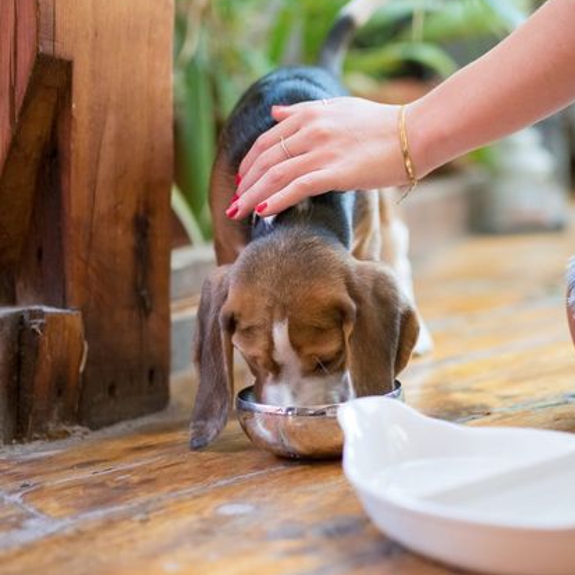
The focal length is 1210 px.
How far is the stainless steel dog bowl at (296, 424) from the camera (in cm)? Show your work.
Edge pixels: (236, 416), (343, 440)
Physical size: about 17.7 cm
Size in pixels = sqrt((343 - 236)^2 + (440 - 416)^2) = 110 px
Depth = focal length * physical size / size in pixels = 1210 * 17.7 / 110 = 194.7 cm
